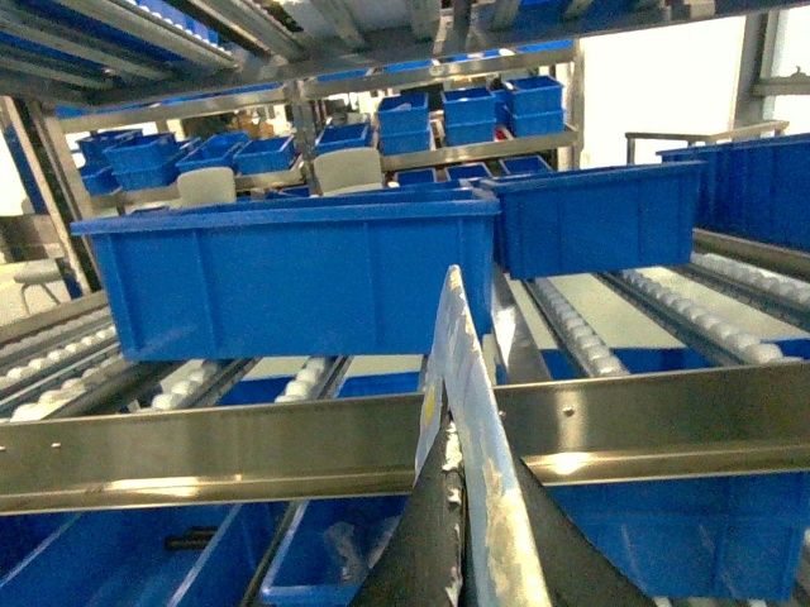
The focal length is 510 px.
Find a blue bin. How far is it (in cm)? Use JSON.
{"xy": [204, 285], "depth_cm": 58.4}
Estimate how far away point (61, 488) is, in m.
0.508
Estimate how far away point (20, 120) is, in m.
1.073
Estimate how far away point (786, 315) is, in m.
0.666
